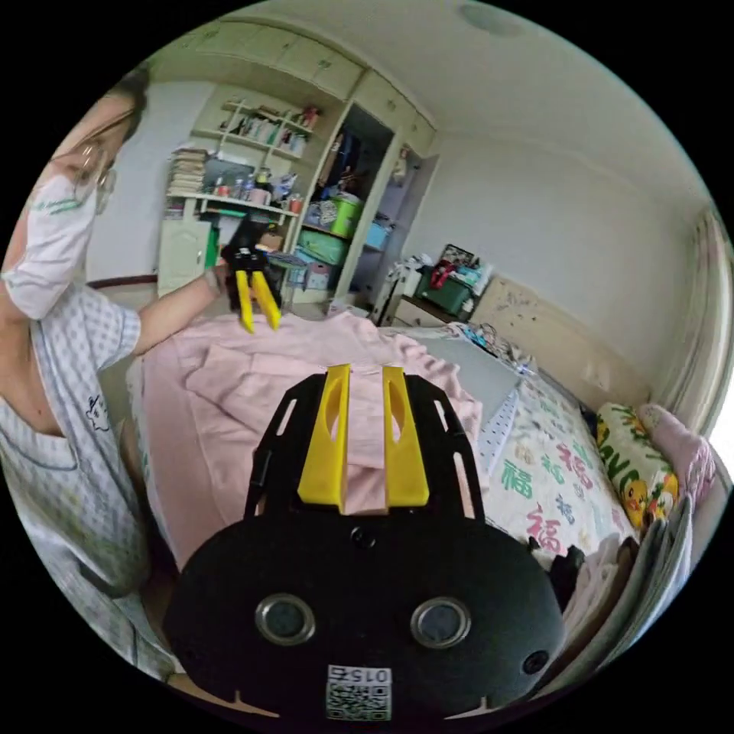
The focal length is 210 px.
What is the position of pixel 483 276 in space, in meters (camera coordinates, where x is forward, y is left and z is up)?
(1.994, -1.250, 1.016)

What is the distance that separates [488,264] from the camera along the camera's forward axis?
6.508 ft

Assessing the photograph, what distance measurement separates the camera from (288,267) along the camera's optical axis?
63.04 inches

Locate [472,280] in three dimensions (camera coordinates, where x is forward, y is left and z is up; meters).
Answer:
(1.917, -1.056, 0.906)

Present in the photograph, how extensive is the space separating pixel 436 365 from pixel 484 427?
0.267m

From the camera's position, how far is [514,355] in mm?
1546

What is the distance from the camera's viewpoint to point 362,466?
0.290m

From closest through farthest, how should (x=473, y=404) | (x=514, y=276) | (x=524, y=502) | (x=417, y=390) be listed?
(x=417, y=390) → (x=524, y=502) → (x=473, y=404) → (x=514, y=276)

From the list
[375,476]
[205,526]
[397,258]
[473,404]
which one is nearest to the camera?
[205,526]

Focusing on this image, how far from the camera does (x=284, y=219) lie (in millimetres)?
1867

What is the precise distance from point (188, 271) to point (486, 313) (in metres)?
3.013

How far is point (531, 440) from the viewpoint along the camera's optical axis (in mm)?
605

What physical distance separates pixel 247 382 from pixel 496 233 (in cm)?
274.0

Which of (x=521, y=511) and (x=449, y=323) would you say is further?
(x=449, y=323)

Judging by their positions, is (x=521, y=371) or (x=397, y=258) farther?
(x=397, y=258)

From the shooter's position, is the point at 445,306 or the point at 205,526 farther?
the point at 445,306

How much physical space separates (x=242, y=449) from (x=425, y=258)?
241.3 cm

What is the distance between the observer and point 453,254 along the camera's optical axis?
2235 millimetres

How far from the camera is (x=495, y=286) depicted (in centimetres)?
197.8

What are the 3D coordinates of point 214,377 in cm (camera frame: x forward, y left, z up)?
(31.6, 26.1, -1.0)

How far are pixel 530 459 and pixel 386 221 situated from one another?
3215 mm

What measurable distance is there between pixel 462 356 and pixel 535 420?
19.94 inches

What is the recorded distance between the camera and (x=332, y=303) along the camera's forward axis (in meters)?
2.323
